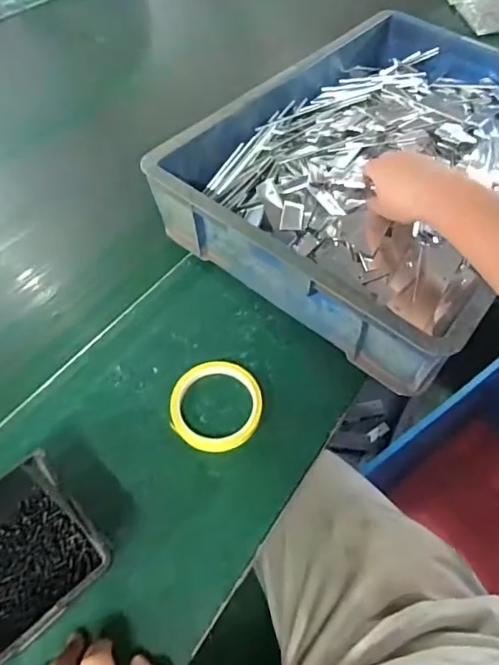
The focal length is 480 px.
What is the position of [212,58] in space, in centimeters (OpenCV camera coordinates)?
(-10.9, -81.8, 134.1)

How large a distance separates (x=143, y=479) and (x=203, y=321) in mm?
184

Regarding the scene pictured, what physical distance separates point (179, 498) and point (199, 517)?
0.027 metres

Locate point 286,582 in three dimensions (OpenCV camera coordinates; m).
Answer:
(0.054, 0.310, 0.680)

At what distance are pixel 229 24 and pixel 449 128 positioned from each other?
3.706 ft

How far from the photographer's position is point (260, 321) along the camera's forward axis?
0.603 metres

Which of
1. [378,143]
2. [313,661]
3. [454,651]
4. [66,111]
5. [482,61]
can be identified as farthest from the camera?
[66,111]

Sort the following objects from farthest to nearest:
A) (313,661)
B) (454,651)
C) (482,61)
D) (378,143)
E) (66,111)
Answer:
(66,111), (482,61), (378,143), (313,661), (454,651)

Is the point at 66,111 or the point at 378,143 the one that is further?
the point at 66,111

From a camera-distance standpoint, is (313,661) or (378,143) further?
(378,143)

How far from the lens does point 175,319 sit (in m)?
0.609

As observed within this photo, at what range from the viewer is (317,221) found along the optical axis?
23.20 inches

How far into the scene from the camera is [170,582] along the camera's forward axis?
48.0 cm

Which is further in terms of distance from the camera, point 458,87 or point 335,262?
point 458,87

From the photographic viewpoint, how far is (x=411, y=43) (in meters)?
0.784

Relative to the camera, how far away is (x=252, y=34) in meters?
1.432

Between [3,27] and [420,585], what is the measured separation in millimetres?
1321

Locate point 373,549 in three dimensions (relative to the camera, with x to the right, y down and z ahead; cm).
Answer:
(15.1, 24.8, 60.6)

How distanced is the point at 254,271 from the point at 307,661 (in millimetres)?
421

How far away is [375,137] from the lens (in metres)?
0.645

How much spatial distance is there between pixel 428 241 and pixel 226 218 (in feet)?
0.794

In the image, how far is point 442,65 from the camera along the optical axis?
0.767 metres

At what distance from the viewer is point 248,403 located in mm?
550
